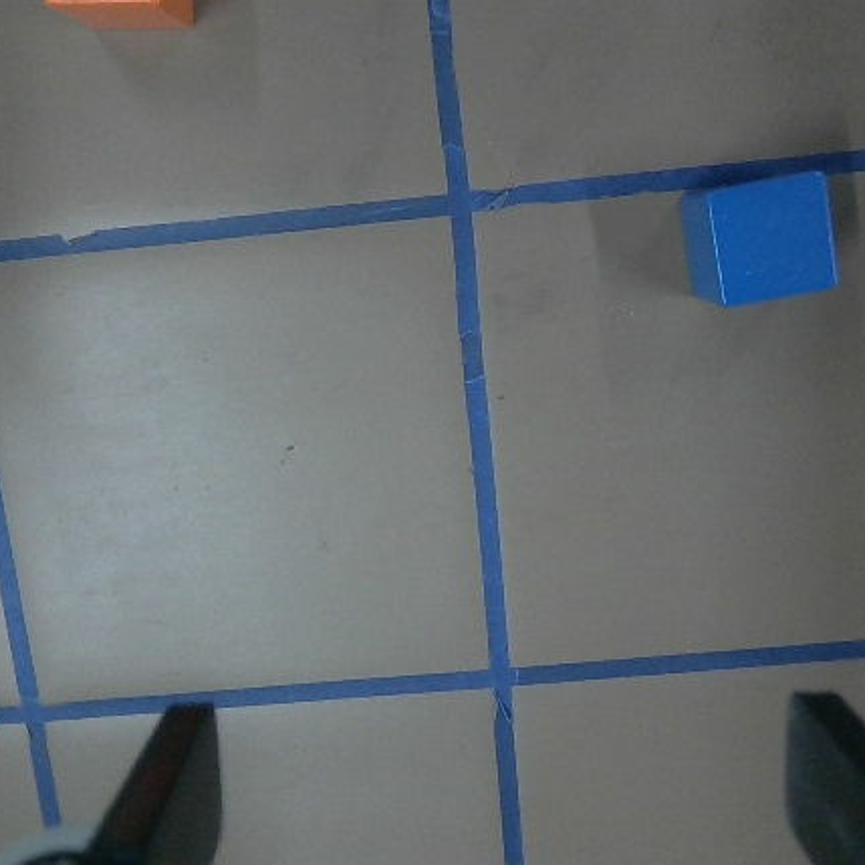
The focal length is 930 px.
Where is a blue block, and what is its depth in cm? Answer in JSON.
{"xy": [757, 238], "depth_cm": 38.7}
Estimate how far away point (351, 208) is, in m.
0.439
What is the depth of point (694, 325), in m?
0.444
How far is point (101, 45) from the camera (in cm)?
43.1
